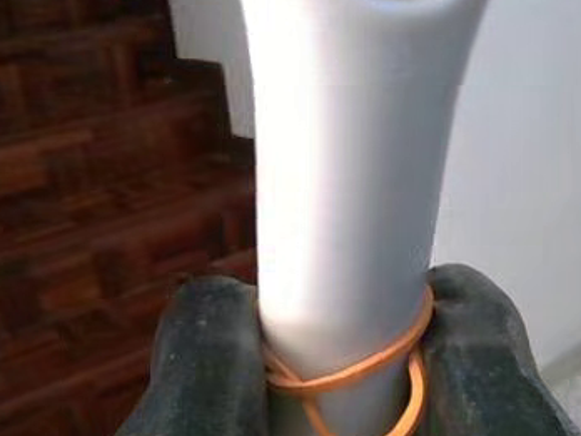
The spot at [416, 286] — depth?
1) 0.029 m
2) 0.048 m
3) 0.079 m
3
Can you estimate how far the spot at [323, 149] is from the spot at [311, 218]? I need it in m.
0.008 m
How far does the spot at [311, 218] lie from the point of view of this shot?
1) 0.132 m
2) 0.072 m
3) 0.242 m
2
